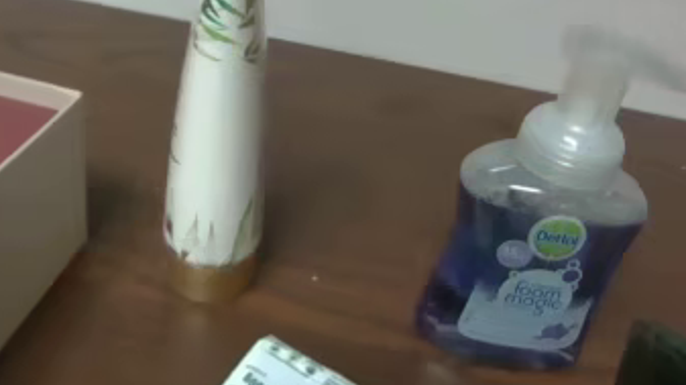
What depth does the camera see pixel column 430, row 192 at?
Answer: 44.9 cm
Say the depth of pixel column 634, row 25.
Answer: 55.4 cm
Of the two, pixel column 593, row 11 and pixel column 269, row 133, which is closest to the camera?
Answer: pixel column 269, row 133
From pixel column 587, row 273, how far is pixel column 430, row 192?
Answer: 16.3 cm
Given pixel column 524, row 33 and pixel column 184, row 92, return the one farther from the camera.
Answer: pixel column 524, row 33
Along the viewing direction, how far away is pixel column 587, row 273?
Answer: 29.6 cm
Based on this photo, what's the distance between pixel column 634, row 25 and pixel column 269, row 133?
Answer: 31.9 cm
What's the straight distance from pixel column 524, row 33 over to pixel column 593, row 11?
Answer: 5.7 cm
